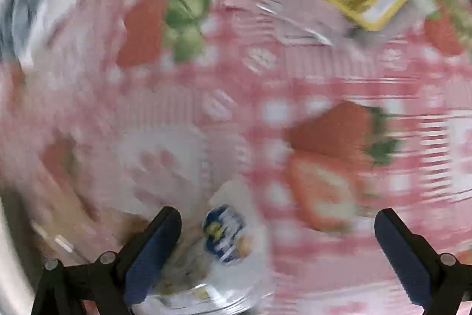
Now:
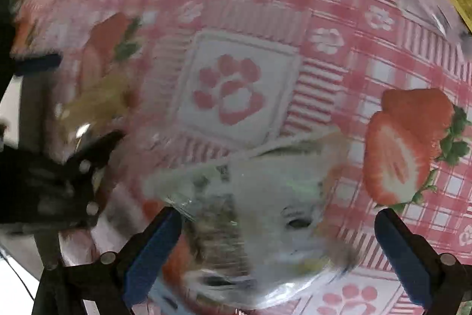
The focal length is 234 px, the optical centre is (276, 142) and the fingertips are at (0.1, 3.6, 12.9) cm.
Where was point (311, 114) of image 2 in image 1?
[226, 179]
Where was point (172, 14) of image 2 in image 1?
[93, 124]
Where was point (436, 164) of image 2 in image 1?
[369, 173]
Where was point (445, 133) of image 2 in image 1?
[367, 140]
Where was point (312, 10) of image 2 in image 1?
[198, 80]
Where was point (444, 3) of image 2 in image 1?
[320, 9]
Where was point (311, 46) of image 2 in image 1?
[206, 115]
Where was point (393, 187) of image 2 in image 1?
[331, 212]
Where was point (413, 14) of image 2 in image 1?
[296, 36]
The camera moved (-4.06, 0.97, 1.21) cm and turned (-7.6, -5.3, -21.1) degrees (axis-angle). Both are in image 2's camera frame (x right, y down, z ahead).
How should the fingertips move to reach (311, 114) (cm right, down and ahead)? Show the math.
Same point in image 1: (226, 179)
Lens distortion: small
Without the rotation = (226, 179) rotated by (7.6, 5.3, 21.1) degrees = (244, 132)
Shift in x = 244 − 311 = -67 px
Pixels from centre = 244 − 276 = -32 px
Depth = (focal length × move right − pixels from centre × move ahead) / shift = (234 × (-4.06) − (-32) × 1.21) / (-67) = (-950.04 − (-38.72)) / (-67) = -911.32 / (-67) = 13.6 cm
Right of the camera = (x − centre x) × depth / focal length = (311 − 276) × 13.6 / 234 = 2.0 cm
Down from the camera = (y − centre y) × depth / focal length = (114 − 142) × 13.6 / 234 = -1.6 cm
From the fingertips = (right, down, depth) − fingertips = (2.0, -1.6, 13.6) − (0.1, 3.6, 12.9) = (1.9, -5.2, 0.7) cm
If I closed now, would that point be between the fingertips? no
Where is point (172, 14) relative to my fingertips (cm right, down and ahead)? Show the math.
Same point in image 1: (93, 124)
Lens distortion: too large to triangulate
Depth ≈ 14.0 cm
Right of the camera ≈ -7.5 cm
Down from the camera ≈ -9.3 cm
From the fingertips = (right, down, depth) − fingertips = (-7.5, -9.3, 14.0) − (0.1, 3.6, 12.9) = (-7.6, -12.9, 1.1) cm
If I closed now, would that point be between the fingertips? no
